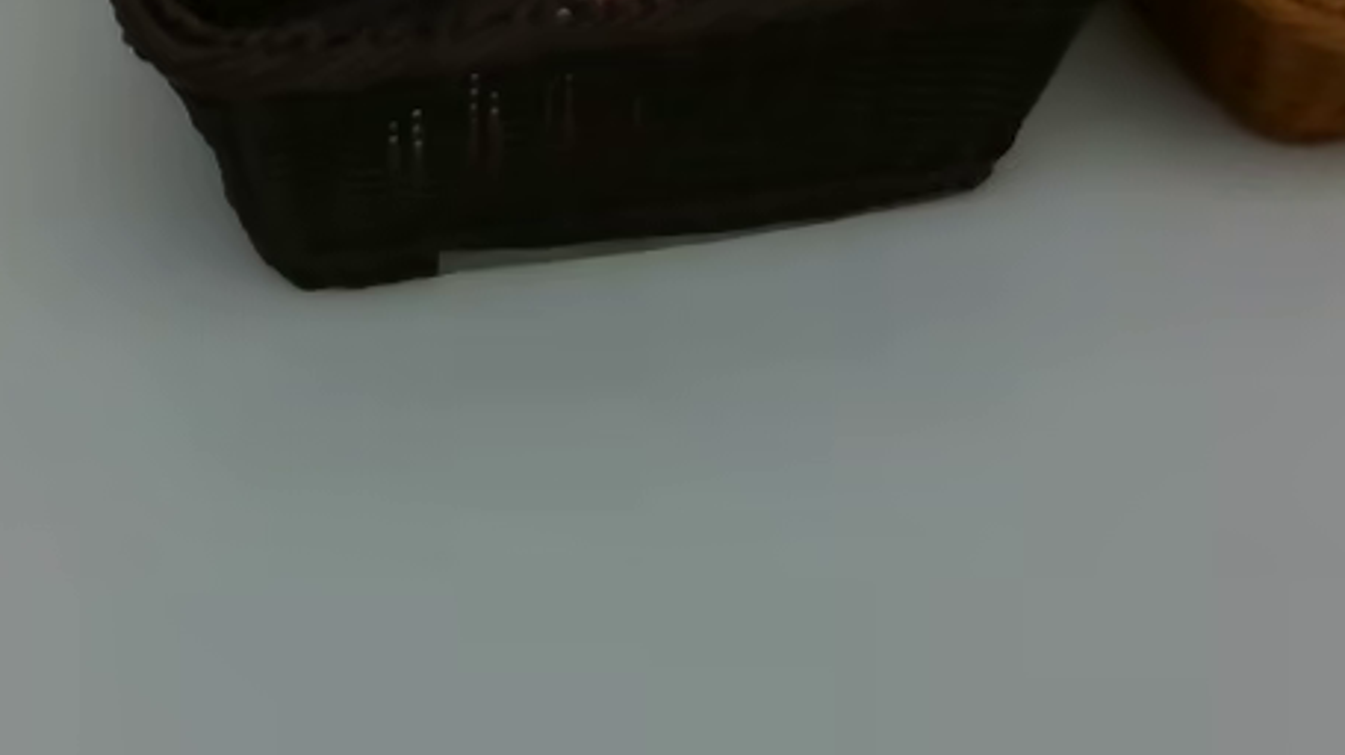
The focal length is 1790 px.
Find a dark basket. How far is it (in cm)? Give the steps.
Position in the image: (635, 104)
Opposite edges: (140, 56), (1063, 56)
Span in the image = 1063 − 140 = 923 px
True span ≈ 26.5 cm
Depth = focal length × true span / span in the image = 1790 × 26.5 / 923 = 51.4 cm
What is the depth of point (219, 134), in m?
0.511
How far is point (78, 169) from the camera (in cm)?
59.5
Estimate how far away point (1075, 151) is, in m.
0.596
